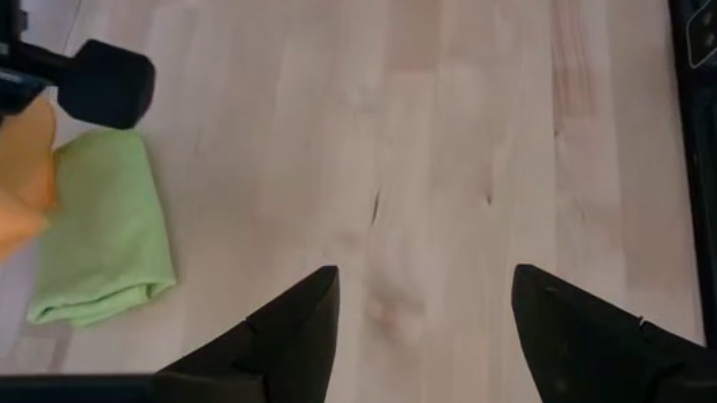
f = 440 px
How much distance separates the camera from the spot at 712,365 in inches? Use a full sentence.

The spot at 712,365 is at a depth of 2.2 inches.

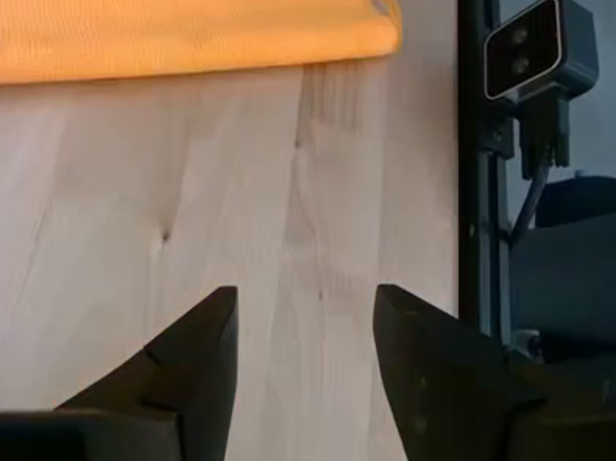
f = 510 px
How much distance separates the camera from the spot at 205,80 in inches? Use a full sentence.

The spot at 205,80 is at a depth of 8.7 inches.

